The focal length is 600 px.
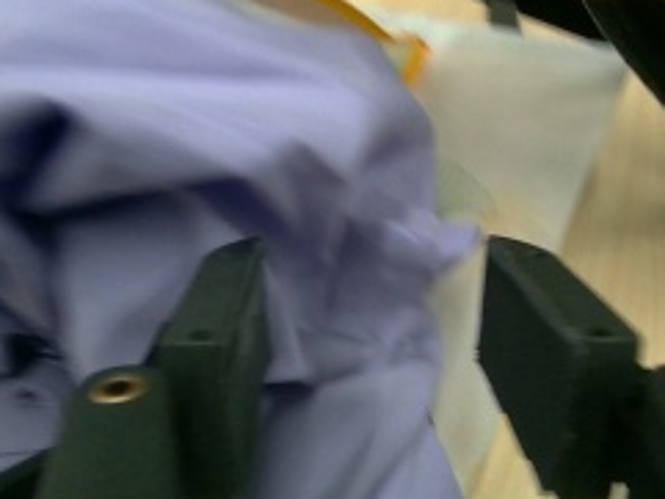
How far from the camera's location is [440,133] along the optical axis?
0.916 feet

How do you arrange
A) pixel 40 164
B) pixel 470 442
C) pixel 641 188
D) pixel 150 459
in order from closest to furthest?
pixel 150 459, pixel 40 164, pixel 470 442, pixel 641 188

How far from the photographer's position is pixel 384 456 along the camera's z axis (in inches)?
5.60

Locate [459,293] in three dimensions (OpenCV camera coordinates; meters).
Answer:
(0.049, 0.017, 0.232)

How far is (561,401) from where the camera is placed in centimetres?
7.4

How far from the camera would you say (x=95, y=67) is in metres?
0.109

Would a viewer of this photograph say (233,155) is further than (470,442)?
No

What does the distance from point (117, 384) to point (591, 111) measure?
311 millimetres

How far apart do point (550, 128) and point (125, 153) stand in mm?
255

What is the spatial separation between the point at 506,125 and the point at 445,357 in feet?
0.445

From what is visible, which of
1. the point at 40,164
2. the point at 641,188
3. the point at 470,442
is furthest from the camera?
the point at 641,188

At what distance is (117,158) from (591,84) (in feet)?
1.005

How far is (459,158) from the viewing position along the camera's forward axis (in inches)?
10.75

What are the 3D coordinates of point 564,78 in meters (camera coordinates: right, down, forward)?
(0.127, -0.094, 0.330)

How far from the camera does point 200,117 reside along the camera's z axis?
0.102 m

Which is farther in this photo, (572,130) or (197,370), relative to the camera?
(572,130)

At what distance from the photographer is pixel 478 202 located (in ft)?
0.854

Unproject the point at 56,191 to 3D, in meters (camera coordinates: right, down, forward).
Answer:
(-0.045, -0.010, 0.097)

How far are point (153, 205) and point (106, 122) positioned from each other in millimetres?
17

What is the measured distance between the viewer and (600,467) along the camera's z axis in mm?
75

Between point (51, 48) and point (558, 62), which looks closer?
point (51, 48)

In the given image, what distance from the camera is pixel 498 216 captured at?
259 mm
